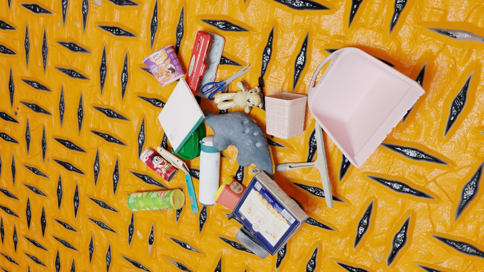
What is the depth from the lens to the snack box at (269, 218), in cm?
99.6
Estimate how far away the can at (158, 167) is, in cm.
122.1
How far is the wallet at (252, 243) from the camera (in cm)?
113.4
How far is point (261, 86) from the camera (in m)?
1.021
